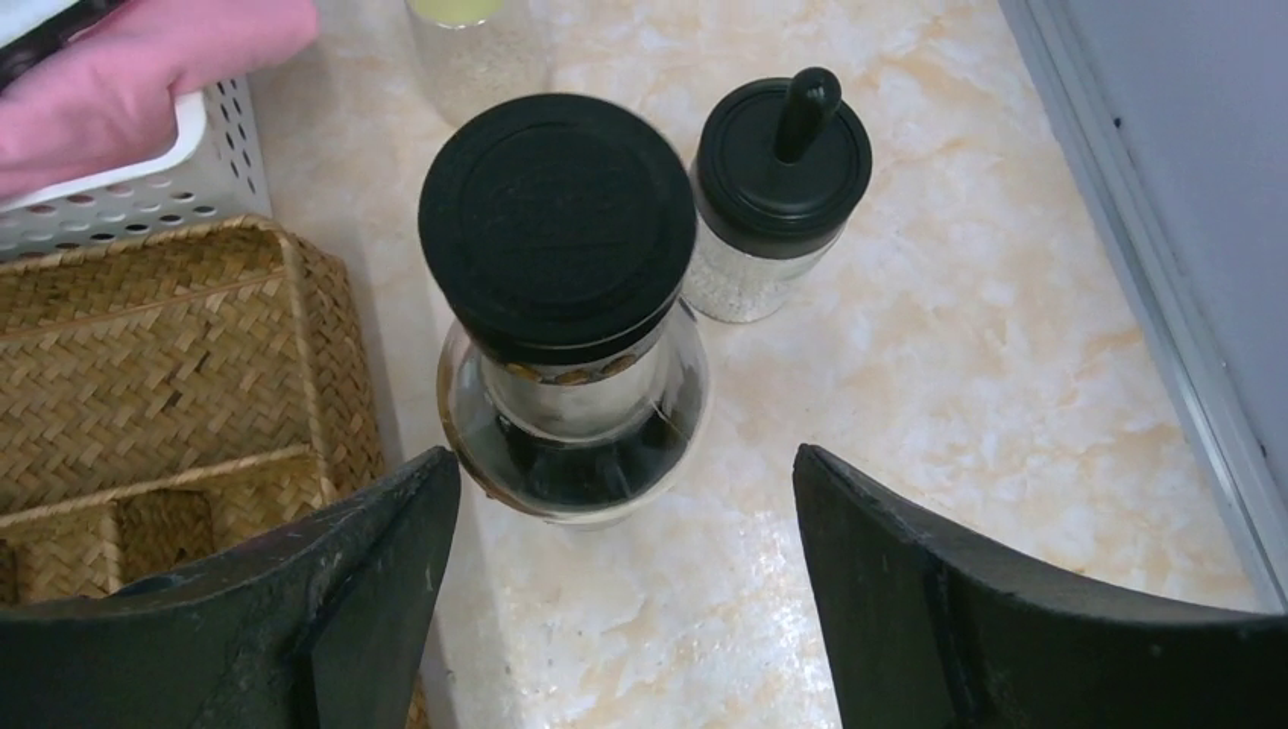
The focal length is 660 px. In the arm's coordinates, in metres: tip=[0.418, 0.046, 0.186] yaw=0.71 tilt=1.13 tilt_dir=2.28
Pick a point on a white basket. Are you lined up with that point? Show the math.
White basket: pixel (202, 183)
Going straight down, the gripper lands at: (629, 505)
Gap right in the picture ~ -0.181 m
Gap up in the picture ~ 0.128 m
Picture right, in the arm's axes = (cos(yaw), sin(yaw)) = (cos(0.71), sin(0.71)) = (0.758, 0.652)
Picture up, in the arm's axes = (-sin(yaw), cos(yaw)) = (-0.652, 0.758)
Move = gap right * picture right + gap up * picture up = -0.181 * (0.758, 0.652) + 0.128 * (-0.652, 0.758) = (-0.221, -0.021) m
Goal = tip + move = (0.418, 0.046) + (-0.221, -0.021) = (0.197, 0.025) m
Distance to move = sqrt((-0.221)**2 + (-0.021)**2) = 0.222 m
Lined up (within 0.02 m)? 0.222 >= 0.02, so no
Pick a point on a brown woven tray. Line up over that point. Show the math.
Brown woven tray: pixel (190, 413)
Going straight down, the gripper lands at: (629, 505)
Gap right in the picture ~ -0.211 m
Gap up in the picture ~ 0.042 m
Picture right, in the arm's axes = (cos(yaw), sin(yaw)) = (cos(0.71), sin(0.71)) = (0.758, 0.652)
Picture up, in the arm's axes = (-sin(yaw), cos(yaw)) = (-0.652, 0.758)
Move = gap right * picture right + gap up * picture up = -0.211 * (0.758, 0.652) + 0.042 * (-0.652, 0.758) = (-0.187, -0.106) m
Goal = tip + move = (0.418, 0.046) + (-0.187, -0.106) = (0.231, -0.060) m
Distance to move = sqrt((-0.187)**2 + (-0.106)**2) = 0.215 m
Lined up before moving (within 0.02 m)? 0.215 >= 0.02, so no
